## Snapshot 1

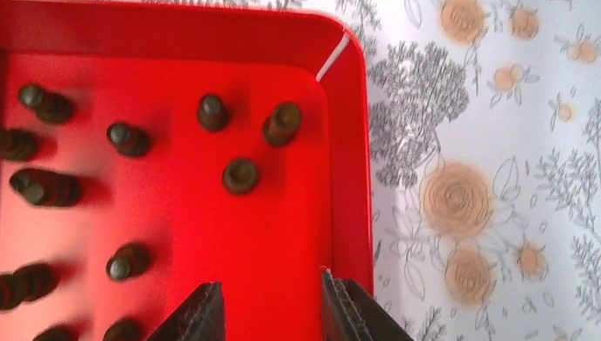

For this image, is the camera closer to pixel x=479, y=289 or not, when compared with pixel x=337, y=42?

no

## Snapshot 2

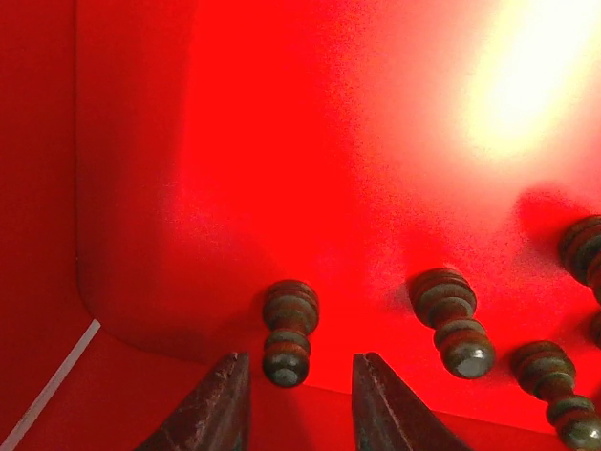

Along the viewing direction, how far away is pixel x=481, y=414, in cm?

13.4

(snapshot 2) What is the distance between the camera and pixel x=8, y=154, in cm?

7.6

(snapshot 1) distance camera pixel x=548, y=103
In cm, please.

22.9

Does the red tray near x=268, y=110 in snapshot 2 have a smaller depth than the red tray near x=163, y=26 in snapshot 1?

yes

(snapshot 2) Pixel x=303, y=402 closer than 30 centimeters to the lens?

yes

